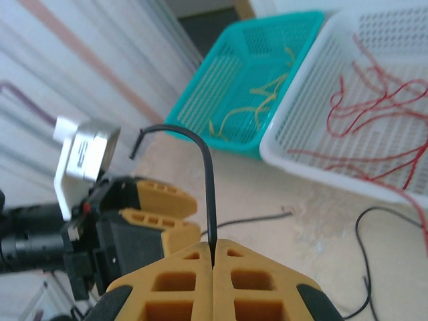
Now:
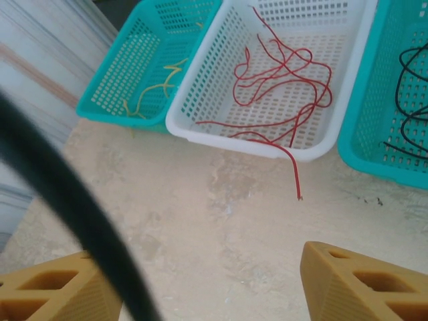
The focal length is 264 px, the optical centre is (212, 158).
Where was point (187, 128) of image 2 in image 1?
[280, 156]
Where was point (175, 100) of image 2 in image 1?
[270, 127]
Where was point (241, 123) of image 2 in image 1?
[334, 155]
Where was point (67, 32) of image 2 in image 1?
[156, 53]
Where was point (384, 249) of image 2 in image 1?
out of view
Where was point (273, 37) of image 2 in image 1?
[372, 66]
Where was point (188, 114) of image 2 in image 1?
[280, 142]
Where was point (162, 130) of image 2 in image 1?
[248, 154]
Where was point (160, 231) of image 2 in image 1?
hidden
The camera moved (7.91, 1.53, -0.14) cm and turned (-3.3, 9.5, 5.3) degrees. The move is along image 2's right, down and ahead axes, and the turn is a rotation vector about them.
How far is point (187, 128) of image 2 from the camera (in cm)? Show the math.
In image 1: (280, 156)
Lens distortion: small
Corrected for the turn = (280, 156) rotated by (3.3, -9.5, -5.3) degrees = (234, 137)
Shift in x = 234 - 187 = 47 px
Pixels from centre = 234 - 212 = 22 px
Depth = (focal length · move right - pixels from centre · move ahead) / shift = (264 · 7.91 - 22 · (-0.14)) / 47 = (2088.24 - (-3.08)) / 47 = 2091.32 / 47 = 44.5 cm
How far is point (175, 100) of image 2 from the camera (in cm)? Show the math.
In image 1: (270, 127)
Lens distortion: small
Corrected for the turn = (270, 127) rotated by (3.3, -9.5, -5.3) degrees = (222, 109)
Shift in x = 222 - 175 = 47 px
Pixels from centre = 222 - 212 = 10 px
Depth = (focal length · move right - pixels from centre · move ahead) / shift = (264 · 7.91 - 10 · (-0.14)) / 47 = (2088.24 - (-1.4)) / 47 = 2089.64 / 47 = 44.5 cm
